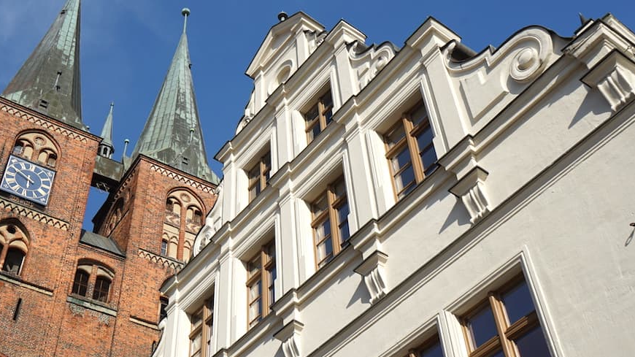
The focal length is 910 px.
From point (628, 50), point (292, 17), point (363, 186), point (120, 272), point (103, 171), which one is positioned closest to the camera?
point (628, 50)

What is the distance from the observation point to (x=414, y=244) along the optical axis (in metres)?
10.00

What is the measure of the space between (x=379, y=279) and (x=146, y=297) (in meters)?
31.9

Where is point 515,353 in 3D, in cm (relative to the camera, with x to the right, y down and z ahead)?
(173, 153, 807)

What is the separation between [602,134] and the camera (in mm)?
8452

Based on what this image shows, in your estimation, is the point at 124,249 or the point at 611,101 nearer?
the point at 611,101

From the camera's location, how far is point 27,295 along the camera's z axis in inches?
1426

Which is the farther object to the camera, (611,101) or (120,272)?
(120,272)

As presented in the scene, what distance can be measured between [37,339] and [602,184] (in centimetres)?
3077

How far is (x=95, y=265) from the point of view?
4058cm

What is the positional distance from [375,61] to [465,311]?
4.88 m

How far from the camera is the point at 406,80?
11777mm

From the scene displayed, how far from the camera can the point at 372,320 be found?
32.4 feet

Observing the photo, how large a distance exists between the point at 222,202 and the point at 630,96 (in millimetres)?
7989

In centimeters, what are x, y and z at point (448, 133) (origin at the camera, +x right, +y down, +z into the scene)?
(148, -51, 1038)

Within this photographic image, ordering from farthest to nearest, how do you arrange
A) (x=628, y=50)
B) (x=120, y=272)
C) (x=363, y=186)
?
1. (x=120, y=272)
2. (x=363, y=186)
3. (x=628, y=50)

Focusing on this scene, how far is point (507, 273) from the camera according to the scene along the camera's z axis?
28.3ft

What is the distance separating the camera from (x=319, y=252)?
1175cm

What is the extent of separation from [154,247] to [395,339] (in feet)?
116

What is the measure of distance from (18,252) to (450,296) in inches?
1278

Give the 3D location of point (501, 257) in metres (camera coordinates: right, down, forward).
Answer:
(1.75, 0.75, 8.73)

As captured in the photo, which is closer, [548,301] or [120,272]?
[548,301]

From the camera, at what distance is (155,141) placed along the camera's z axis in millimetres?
51995
